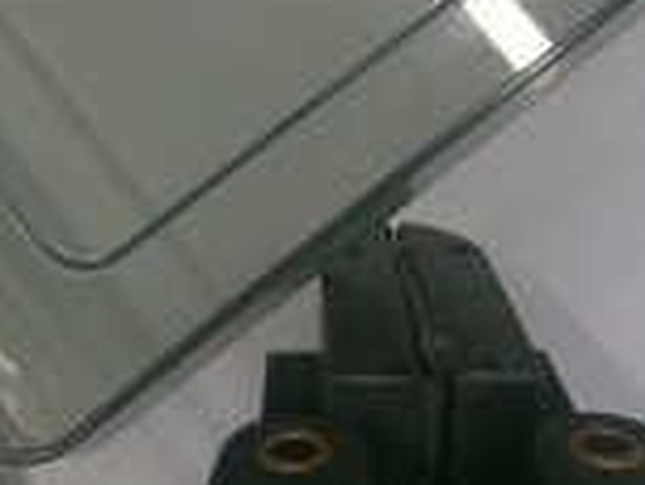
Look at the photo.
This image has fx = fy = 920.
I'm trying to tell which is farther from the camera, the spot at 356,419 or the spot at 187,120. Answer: The spot at 187,120.
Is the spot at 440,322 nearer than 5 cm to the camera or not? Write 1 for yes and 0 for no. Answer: 0
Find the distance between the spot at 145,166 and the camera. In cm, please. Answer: ~11.8 cm.
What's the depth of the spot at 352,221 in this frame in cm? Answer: ~9.6 cm.
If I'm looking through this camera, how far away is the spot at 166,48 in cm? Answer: ~12.1 cm.
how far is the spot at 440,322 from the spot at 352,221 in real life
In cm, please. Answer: ~1.7 cm.
